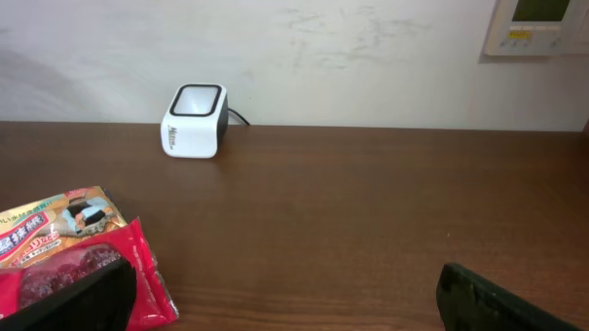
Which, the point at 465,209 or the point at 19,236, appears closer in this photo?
the point at 19,236

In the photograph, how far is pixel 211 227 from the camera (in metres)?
0.365

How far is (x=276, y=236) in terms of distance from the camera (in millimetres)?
356

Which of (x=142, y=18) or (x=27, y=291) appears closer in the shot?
(x=27, y=291)

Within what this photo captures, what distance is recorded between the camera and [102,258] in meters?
0.272

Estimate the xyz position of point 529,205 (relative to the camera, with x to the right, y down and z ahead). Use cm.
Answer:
(30.5, 5.3, 41.7)

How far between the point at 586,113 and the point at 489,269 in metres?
0.532

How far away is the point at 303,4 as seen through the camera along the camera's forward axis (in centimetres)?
53.1

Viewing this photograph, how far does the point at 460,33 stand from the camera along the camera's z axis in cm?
55.6

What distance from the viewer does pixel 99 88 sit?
60.0cm

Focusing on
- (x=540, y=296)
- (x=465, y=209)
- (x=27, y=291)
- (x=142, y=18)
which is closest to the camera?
(x=27, y=291)

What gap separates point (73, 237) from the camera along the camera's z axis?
301 millimetres

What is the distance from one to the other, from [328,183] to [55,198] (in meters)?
0.343

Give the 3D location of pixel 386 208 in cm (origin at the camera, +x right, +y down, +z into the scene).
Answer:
(11.6, 5.5, 40.5)

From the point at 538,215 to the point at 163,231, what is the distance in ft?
1.500

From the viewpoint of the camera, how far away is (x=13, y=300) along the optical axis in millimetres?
222

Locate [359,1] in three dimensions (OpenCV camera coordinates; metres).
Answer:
(0.110, -0.277, 0.530)

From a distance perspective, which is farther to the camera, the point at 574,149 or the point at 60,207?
the point at 574,149

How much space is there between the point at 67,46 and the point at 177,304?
0.545 metres

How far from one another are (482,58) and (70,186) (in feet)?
2.325

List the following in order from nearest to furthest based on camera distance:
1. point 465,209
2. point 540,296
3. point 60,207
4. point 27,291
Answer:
point 27,291
point 540,296
point 60,207
point 465,209

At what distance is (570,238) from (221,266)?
1.281 feet

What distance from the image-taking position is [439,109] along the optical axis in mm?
626
